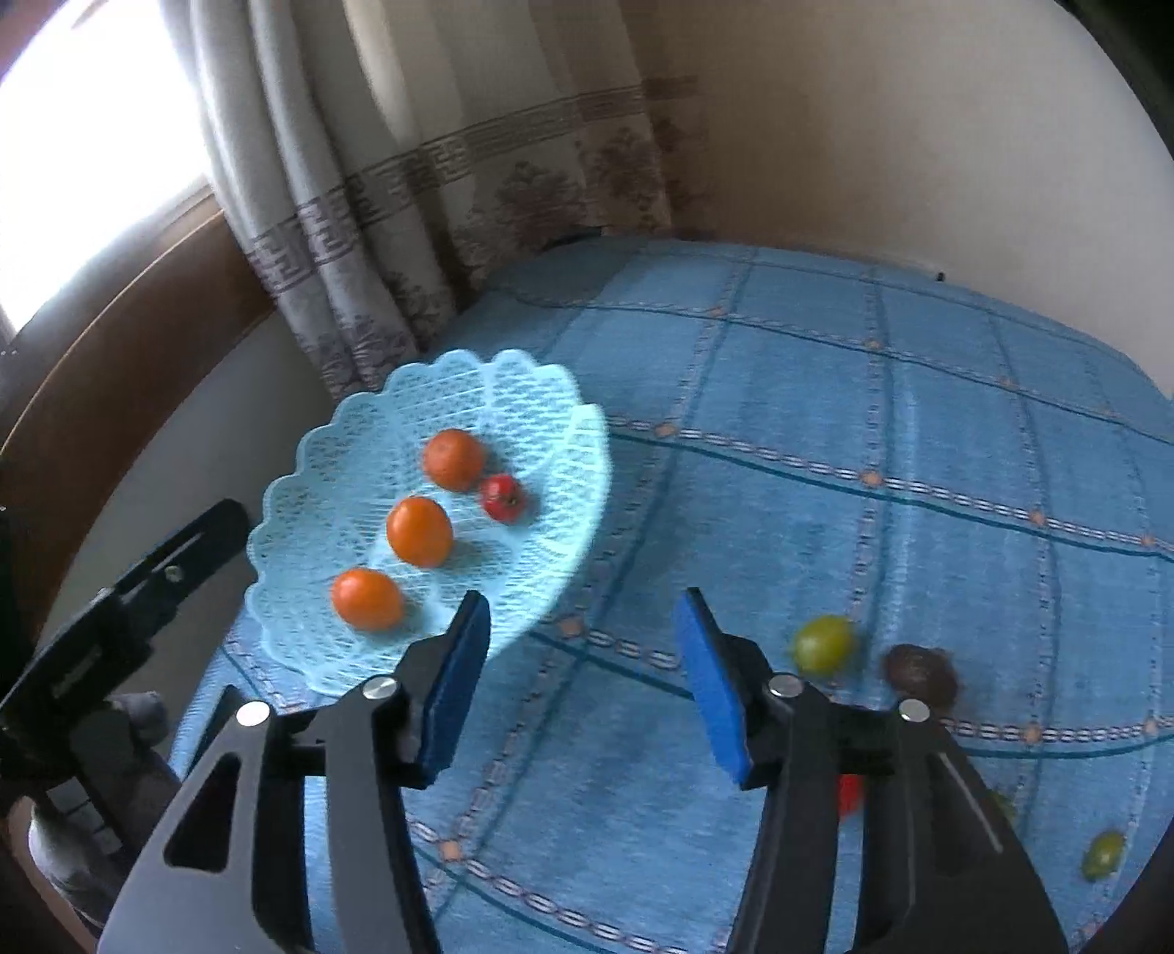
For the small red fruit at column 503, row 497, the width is 0.028 m.
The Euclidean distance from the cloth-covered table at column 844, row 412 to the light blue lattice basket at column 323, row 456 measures 0.342 m.
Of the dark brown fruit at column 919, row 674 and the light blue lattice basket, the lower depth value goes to the dark brown fruit.
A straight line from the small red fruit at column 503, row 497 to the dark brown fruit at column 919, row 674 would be 0.217 m long.
